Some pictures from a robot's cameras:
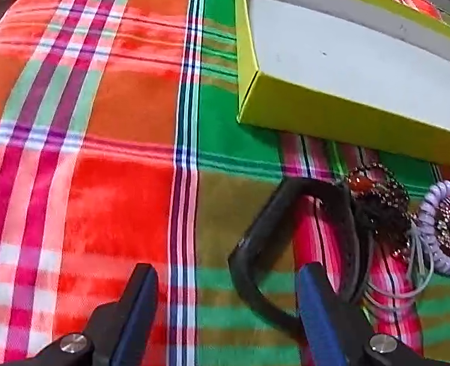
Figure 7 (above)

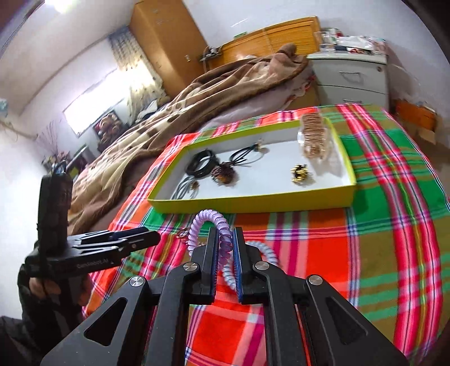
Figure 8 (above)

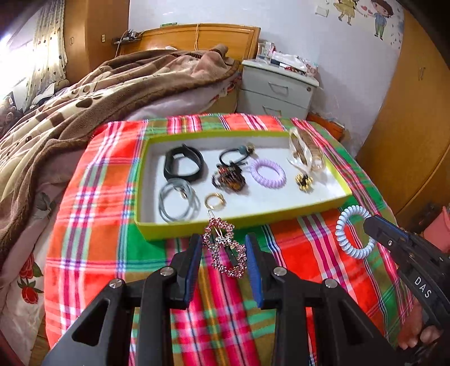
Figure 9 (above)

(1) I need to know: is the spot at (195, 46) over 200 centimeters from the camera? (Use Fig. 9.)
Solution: No.
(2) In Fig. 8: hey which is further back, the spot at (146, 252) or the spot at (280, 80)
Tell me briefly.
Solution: The spot at (280, 80), it's more distant.
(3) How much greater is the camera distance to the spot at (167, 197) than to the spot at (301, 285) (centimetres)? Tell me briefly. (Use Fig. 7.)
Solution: Estimated 3.8 centimeters.
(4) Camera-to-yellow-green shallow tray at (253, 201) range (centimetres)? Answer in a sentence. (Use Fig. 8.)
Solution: The camera is 17.7 centimeters from the yellow-green shallow tray at (253, 201).
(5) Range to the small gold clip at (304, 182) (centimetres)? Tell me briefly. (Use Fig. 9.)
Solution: The depth is 22.9 centimeters.
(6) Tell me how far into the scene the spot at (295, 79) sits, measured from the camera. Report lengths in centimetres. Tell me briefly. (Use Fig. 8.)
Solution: Approximately 63.5 centimeters.
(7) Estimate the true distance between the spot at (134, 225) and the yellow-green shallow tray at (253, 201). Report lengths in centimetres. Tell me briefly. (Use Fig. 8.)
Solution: The distance is about 21.7 centimeters.
